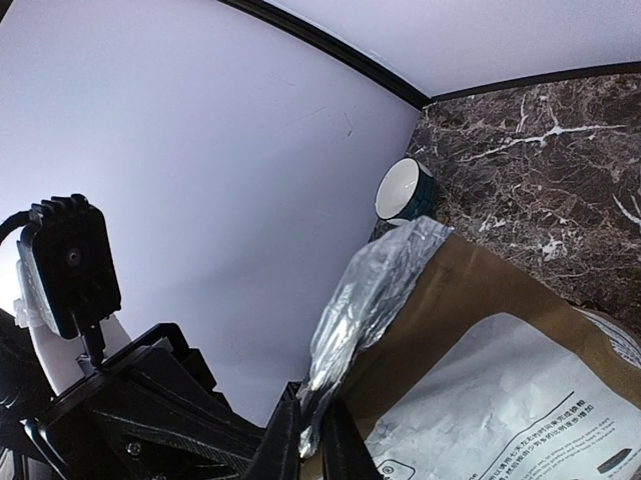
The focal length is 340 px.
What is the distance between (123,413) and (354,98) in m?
0.698

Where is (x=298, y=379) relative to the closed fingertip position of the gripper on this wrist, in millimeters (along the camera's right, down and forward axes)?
(-30, 273, 666)

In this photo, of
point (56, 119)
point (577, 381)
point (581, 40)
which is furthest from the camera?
point (56, 119)

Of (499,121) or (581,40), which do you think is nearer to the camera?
(581,40)

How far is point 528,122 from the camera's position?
0.398 metres

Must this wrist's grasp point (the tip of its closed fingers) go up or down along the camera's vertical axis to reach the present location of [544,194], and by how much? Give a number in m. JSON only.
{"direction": "up", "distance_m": 0.108}

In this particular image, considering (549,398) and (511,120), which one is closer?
(549,398)

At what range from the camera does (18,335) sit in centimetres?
14.1

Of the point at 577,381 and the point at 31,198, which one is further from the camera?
the point at 31,198

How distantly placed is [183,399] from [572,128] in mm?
473

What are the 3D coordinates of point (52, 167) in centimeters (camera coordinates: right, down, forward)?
(-49.6, -14.0, 51.9)

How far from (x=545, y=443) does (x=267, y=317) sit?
2.111 feet

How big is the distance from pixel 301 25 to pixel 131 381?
0.682 metres

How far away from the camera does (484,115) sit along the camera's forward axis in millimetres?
490

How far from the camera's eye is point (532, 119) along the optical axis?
392 mm

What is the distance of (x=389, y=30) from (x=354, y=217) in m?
0.386

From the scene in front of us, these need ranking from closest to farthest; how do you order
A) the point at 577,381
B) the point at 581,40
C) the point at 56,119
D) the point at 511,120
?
the point at 577,381 < the point at 581,40 < the point at 511,120 < the point at 56,119

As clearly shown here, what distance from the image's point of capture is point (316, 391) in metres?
0.085

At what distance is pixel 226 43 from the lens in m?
0.581

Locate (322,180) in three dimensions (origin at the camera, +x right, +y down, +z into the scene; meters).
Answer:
(0.021, -0.122, 0.691)

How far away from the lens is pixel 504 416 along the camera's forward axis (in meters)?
0.103

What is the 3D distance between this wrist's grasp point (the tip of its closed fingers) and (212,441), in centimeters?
3.8

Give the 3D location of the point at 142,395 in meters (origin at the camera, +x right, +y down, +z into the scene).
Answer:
(-0.066, 0.061, 0.114)

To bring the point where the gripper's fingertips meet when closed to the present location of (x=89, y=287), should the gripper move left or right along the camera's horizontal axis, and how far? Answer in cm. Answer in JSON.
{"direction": "left", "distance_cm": 9.2}

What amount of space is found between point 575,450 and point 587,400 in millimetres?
28

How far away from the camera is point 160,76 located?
55.6cm

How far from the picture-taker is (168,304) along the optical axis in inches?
25.18
